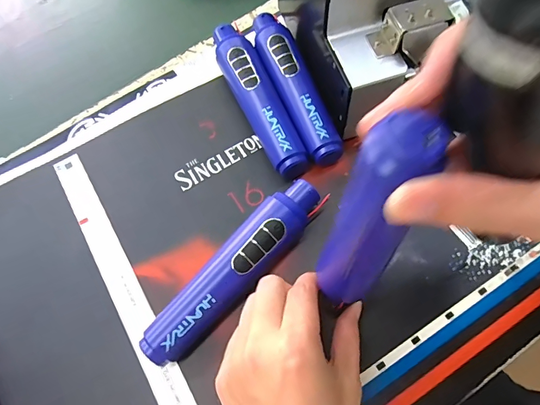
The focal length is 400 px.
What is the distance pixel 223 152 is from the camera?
37.8 cm

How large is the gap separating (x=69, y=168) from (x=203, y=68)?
16.6 cm

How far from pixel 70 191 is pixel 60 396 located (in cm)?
17.1

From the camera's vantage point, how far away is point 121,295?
33.0 cm

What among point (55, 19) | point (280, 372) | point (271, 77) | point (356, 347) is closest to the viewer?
point (280, 372)

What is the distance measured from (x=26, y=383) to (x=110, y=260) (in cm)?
10.6

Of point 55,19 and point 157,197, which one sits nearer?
point 157,197

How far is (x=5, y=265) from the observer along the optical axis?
34.5 centimetres

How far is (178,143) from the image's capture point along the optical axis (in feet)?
1.266

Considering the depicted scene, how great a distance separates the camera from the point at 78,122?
1.339 feet

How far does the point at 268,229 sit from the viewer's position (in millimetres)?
303

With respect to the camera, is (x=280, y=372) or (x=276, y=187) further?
(x=276, y=187)

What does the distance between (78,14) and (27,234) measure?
30.1 cm

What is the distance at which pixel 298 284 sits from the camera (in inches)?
10.37

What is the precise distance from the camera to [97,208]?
0.364m

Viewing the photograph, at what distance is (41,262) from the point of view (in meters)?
0.346

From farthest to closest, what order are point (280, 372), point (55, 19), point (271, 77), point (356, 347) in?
1. point (55, 19)
2. point (271, 77)
3. point (356, 347)
4. point (280, 372)

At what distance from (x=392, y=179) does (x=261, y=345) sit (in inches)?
5.32

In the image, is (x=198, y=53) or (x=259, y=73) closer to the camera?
(x=259, y=73)

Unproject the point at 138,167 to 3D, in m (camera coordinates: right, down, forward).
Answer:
(-0.124, -0.033, 0.379)

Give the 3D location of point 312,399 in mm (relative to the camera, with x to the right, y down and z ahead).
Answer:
(23, 109, 219)

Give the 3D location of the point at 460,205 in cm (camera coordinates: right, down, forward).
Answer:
(6.8, 0.1, 13.9)
